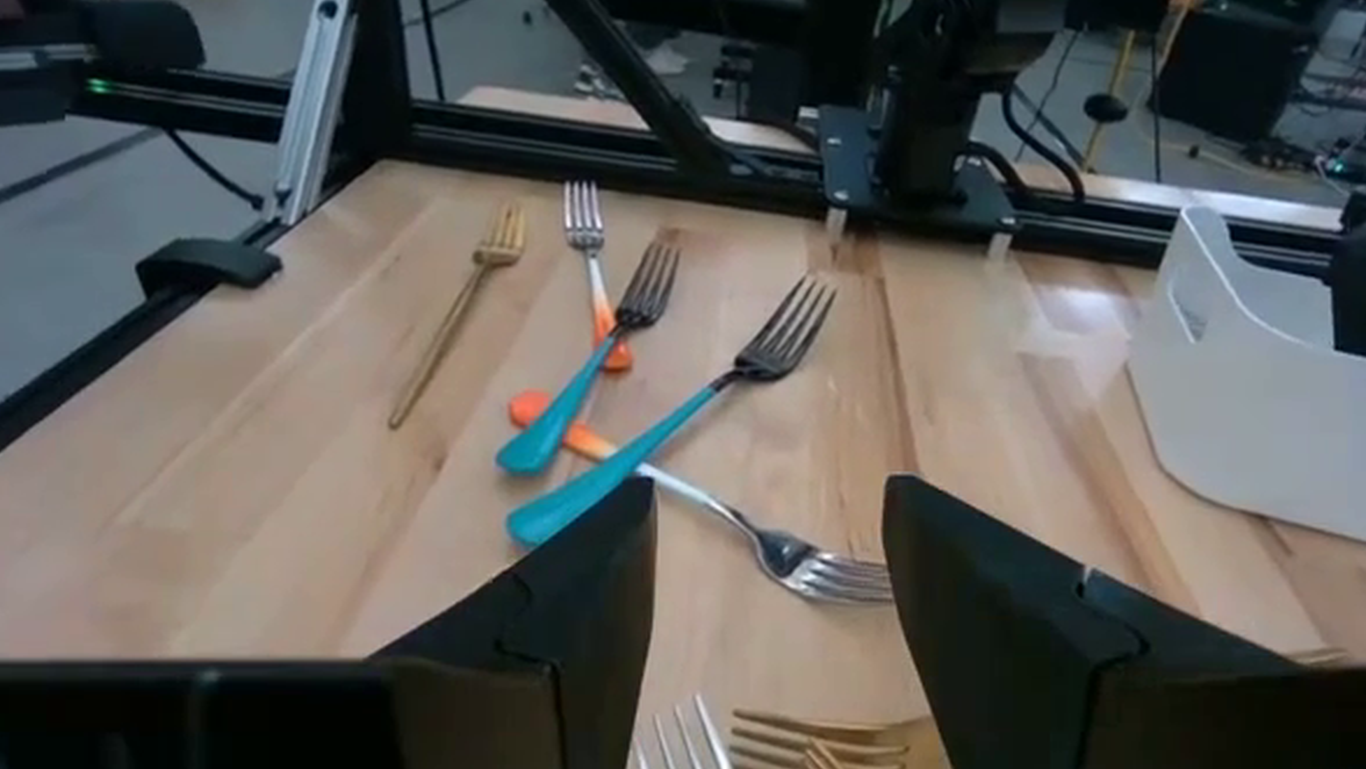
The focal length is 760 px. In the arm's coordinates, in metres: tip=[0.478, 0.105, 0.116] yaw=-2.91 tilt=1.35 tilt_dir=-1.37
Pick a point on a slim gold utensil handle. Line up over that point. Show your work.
Slim gold utensil handle: pixel (449, 326)
Spot straight below the gripper: below the image
Error right in the image ≈ -0.119 m
Error up in the image ≈ 0.222 m
Image right, in the arm's axes = (cos(yaw), sin(yaw)) = (cos(-2.91), sin(-2.91)) = (-0.973, -0.230)
Image up, in the arm's axes = (-sin(yaw), cos(yaw)) = (0.230, -0.973)
Move = error right × image right + error up × image up = -0.119 × (-0.973, -0.230) + 0.222 × (0.230, -0.973) = (0.167, -0.189) m
Goal = tip + move = (0.478, 0.105) + (0.167, -0.189) = (0.645, -0.084) m
Length of the move = √(0.167² + (-0.189)²) = 0.252 m
Lined up to begin with (within 0.02 m)? 0.252 ≥ 0.02, so no
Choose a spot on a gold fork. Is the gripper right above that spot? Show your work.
Gold fork: pixel (495, 254)
Spot straight below the gripper: below the image
Error right in the image ≈ -0.115 m
Error up in the image ≈ 0.293 m
Image right, in the arm's axes = (cos(yaw), sin(yaw)) = (cos(-2.91), sin(-2.91)) = (-0.973, -0.230)
Image up, in the arm's axes = (-sin(yaw), cos(yaw)) = (0.230, -0.973)
Move = error right × image right + error up × image up = -0.115 × (-0.973, -0.230) + 0.293 × (0.230, -0.973) = (0.179, -0.259) m
Goal = tip + move = (0.478, 0.105) + (0.179, -0.259) = (0.657, -0.154) m
Length of the move = √(0.179² + (-0.259)²) = 0.315 m
Lined up (within 0.02 m)? 0.315 ≥ 0.02, so no
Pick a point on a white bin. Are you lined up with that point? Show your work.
White bin: pixel (1302, 430)
Spot straight below the gripper: below the image
Error right in the image ≈ 0.218 m
Error up in the image ≈ 0.141 m
Image right, in the arm's axes = (cos(yaw), sin(yaw)) = (cos(-2.91), sin(-2.91)) = (-0.973, -0.230)
Image up, in the arm's axes = (-sin(yaw), cos(yaw)) = (0.230, -0.973)
Move = error right × image right + error up × image up = 0.218 × (-0.973, -0.230) + 0.141 × (0.230, -0.973) = (-0.180, -0.187) m
Goal = tip + move = (0.478, 0.105) + (-0.180, -0.187) = (0.298, -0.082) m
Length of the move = √((-0.180)² + (-0.187)²) = 0.260 m
Lined up (within 0.02 m)? 0.260 ≥ 0.02, so no
